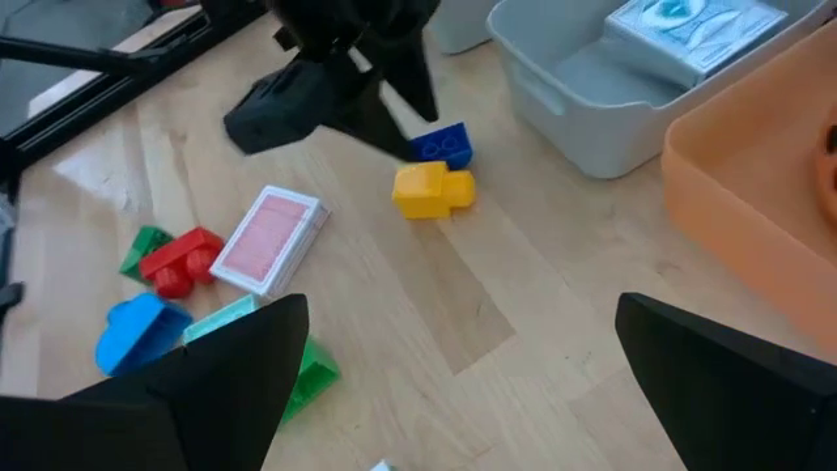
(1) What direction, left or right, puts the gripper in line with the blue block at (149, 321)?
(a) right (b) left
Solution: (b)
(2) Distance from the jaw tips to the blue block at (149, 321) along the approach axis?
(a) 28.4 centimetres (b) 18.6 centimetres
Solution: (b)
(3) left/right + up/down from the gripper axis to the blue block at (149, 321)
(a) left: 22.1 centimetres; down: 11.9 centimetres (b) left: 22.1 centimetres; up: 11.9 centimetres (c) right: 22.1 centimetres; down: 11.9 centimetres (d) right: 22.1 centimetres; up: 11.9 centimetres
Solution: (a)
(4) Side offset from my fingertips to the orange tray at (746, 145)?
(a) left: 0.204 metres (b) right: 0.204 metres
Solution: (b)
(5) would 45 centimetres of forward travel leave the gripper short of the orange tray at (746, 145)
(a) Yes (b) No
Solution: (b)
